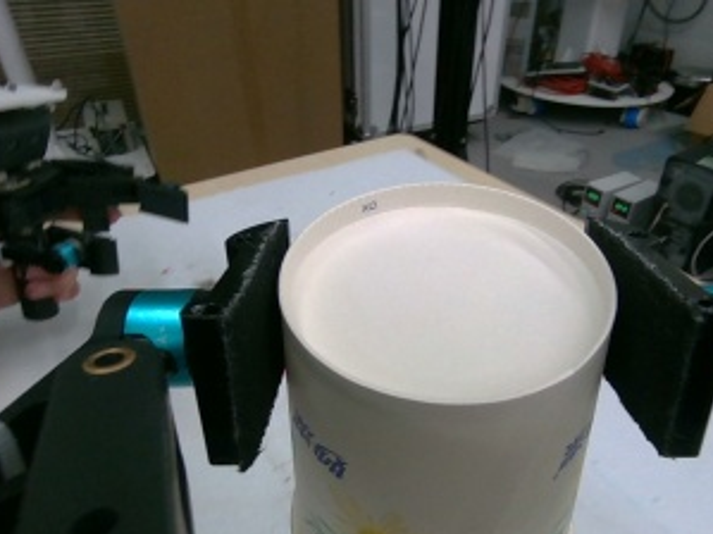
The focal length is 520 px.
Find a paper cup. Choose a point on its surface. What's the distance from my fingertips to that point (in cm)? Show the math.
Where the fingertips would meet: at (436, 325), depth ≈ 11.2 cm
Paper cup: at (444, 358), depth ≈ 7.7 cm
Ahead = object depth − fingertip depth = 7.7 − 11.2 = -3.5 cm
Right of the fingertips ≈ -0.2 cm
Down from the fingertips ≈ 0.2 cm
Total distance = √(ahead² + right² + down²) = √((-3.5)² + (-0.2)² + 0.2²) = 3.5 cm
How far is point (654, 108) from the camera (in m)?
2.93
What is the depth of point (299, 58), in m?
1.82
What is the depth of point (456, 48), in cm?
134.7
